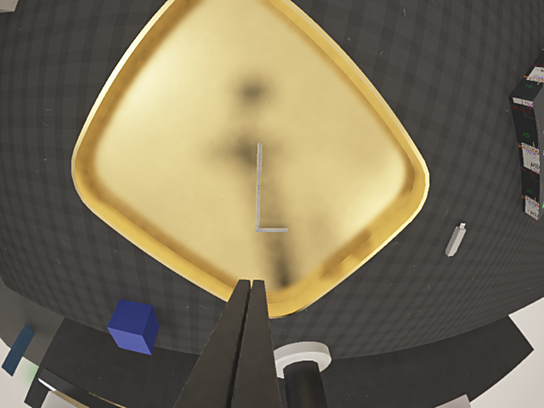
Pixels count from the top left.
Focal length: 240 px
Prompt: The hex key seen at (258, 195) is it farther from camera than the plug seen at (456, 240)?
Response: No.

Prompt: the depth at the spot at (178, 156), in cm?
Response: It's about 16.0cm away.

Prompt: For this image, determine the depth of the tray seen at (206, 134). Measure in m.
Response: 0.155m from the camera.

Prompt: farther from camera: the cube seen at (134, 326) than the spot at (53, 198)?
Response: Yes.

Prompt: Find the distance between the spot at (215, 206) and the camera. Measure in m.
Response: 0.179m or so.

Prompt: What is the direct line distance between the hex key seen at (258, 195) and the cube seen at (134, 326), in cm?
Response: Best guess: 19.2cm.

